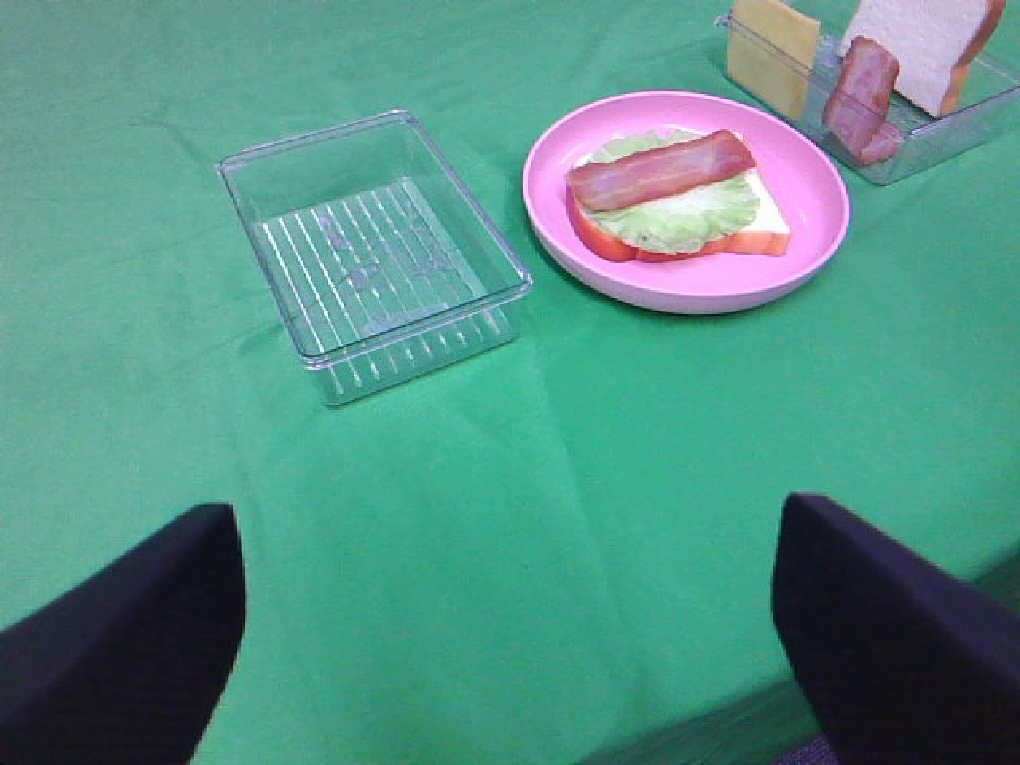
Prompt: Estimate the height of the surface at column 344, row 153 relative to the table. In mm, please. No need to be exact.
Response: About 31 mm.

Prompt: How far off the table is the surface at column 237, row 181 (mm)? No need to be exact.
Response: About 34 mm.

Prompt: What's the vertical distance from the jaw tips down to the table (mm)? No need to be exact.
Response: About 246 mm.

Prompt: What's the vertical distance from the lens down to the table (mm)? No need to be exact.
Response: About 359 mm.

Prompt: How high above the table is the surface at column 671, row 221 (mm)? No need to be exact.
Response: About 26 mm.

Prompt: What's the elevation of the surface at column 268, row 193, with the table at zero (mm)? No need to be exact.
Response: About 18 mm.

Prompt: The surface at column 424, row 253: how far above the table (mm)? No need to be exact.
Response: About 0 mm.

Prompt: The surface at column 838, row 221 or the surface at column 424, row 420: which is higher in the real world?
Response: The surface at column 838, row 221.

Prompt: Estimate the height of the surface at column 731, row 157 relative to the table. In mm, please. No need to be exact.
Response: About 34 mm.

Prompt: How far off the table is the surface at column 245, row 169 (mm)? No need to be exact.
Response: About 39 mm.

